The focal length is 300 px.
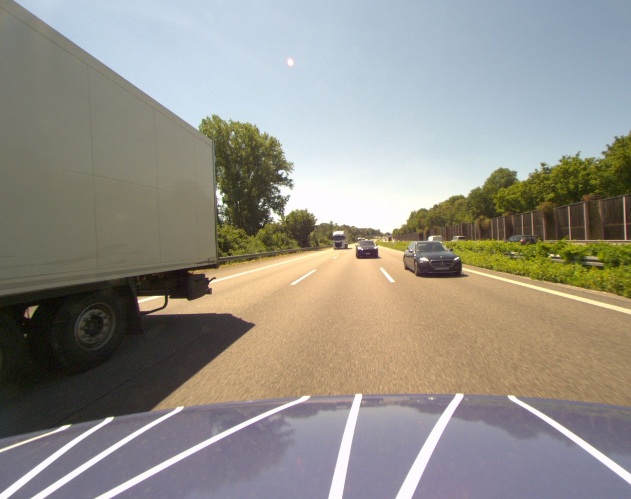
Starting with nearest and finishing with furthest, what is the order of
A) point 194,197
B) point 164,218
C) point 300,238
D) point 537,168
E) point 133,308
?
point 133,308, point 164,218, point 194,197, point 537,168, point 300,238

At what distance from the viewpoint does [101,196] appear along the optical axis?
4.37 m

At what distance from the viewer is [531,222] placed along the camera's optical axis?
43258mm

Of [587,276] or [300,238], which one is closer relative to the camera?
[587,276]

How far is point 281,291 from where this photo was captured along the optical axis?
10802mm

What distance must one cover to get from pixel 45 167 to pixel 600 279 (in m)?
11.7

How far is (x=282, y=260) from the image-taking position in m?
30.8

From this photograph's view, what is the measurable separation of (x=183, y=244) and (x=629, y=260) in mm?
11154

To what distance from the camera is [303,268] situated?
19366 millimetres

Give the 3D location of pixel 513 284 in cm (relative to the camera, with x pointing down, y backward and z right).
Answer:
(121, -935, 682)

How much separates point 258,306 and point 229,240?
23.2 m

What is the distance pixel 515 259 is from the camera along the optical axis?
13142 millimetres

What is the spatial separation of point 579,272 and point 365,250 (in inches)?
838

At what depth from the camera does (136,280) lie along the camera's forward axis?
16.2 feet

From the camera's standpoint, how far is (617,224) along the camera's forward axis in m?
27.9

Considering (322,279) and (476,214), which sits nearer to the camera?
(322,279)

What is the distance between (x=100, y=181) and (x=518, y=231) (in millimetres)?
59419

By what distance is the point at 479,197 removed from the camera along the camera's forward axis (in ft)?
210

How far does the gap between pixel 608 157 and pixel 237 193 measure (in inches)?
2711

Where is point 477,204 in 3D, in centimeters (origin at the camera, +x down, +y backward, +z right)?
(-1051, -6467, 3816)

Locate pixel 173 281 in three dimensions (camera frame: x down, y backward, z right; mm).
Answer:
(663, -6684, -2860)

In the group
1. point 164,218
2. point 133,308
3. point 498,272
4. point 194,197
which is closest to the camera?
point 133,308

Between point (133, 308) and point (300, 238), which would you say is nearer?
point (133, 308)
